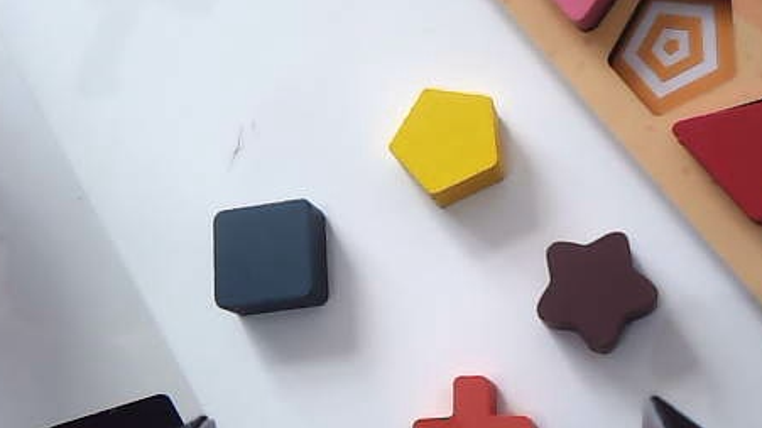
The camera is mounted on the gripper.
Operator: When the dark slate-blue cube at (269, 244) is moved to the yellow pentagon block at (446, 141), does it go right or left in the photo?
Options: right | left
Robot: right
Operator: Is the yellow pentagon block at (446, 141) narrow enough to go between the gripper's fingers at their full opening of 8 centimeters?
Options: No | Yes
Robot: Yes
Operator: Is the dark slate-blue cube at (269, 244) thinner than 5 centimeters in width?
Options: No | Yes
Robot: Yes
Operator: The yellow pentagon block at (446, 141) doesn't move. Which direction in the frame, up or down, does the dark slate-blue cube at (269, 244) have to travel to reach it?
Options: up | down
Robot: up
